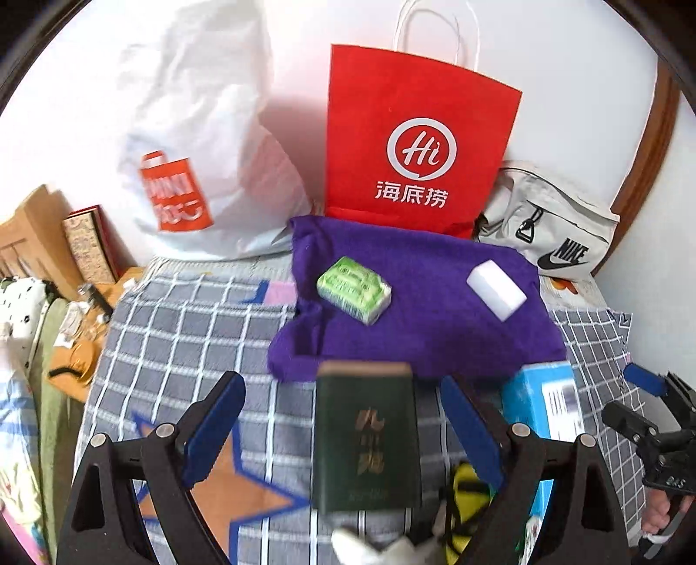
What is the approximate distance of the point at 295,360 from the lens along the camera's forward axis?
231 millimetres

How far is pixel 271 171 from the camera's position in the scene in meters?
0.260

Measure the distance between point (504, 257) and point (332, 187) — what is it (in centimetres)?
27.6

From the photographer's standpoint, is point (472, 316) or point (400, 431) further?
point (472, 316)

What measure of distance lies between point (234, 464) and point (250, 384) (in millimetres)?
84

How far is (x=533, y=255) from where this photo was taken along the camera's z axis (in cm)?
35.9

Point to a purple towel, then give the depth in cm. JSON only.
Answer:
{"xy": [435, 330], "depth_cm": 30.0}

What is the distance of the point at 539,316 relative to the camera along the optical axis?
0.977ft

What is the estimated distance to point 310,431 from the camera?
0.229m

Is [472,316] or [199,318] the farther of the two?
[472,316]

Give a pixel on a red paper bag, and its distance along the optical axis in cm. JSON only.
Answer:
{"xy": [418, 157], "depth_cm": 27.8}

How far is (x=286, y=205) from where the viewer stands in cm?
30.7

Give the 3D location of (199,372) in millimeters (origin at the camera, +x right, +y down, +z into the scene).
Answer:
(-154, 74, 248)

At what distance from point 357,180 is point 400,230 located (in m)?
0.093

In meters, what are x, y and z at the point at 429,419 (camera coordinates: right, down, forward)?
(0.086, 0.118, 0.241)

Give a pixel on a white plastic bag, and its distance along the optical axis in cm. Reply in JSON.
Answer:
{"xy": [196, 174], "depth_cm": 20.5}

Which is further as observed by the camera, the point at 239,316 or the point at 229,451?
the point at 239,316

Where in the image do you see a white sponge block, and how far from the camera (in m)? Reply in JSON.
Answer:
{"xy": [496, 290], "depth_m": 0.315}

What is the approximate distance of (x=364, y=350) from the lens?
0.912ft

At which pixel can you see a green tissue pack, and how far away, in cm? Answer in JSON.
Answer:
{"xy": [353, 289], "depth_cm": 29.0}

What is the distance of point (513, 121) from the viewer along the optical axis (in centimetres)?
22.0

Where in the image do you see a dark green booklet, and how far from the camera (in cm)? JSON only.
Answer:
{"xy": [366, 439], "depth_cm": 17.3}
